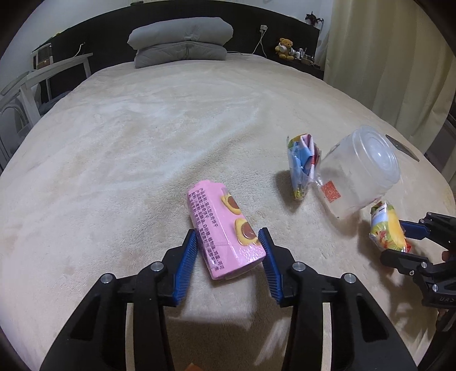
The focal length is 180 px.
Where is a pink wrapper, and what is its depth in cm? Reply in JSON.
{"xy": [230, 246], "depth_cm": 9.5}
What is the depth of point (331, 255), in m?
0.13
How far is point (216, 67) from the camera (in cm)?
62.9
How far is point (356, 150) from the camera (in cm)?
11.0
